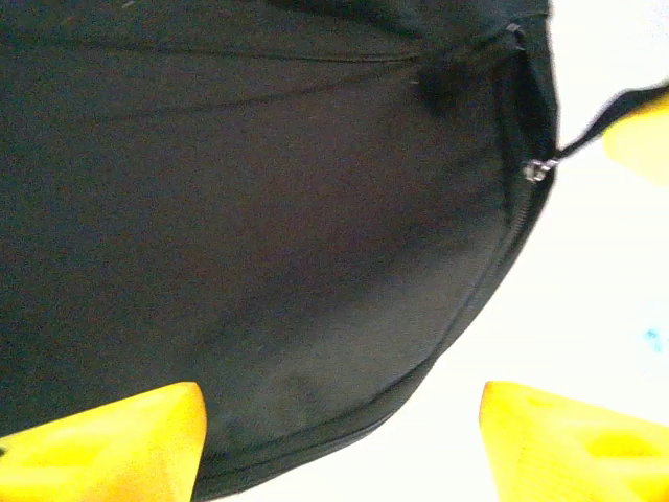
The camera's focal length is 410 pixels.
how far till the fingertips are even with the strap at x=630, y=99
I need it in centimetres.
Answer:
about 8.9 cm
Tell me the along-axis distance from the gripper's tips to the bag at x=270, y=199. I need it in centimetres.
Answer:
about 11.3 cm
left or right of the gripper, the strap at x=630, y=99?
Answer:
right
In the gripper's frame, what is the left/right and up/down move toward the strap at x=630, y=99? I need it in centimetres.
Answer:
right by 10.5 cm; up by 5.7 cm
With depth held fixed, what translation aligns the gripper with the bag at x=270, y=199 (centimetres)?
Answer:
left by 3.3 cm; up by 1.1 cm
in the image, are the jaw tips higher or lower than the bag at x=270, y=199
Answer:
lower
